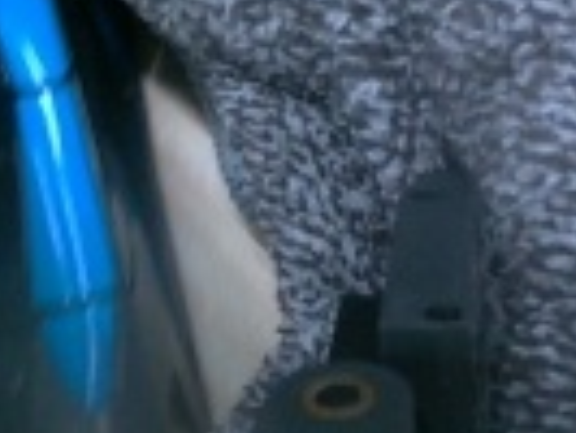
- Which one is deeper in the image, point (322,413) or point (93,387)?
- Point (93,387).
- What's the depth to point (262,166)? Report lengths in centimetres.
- Approx. 9.7 cm.
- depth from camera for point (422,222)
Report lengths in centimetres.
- Approx. 8.1 cm.
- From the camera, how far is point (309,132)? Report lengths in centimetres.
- Approx. 9.6 cm.
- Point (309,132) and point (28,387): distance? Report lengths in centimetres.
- Approx. 3.8 cm.
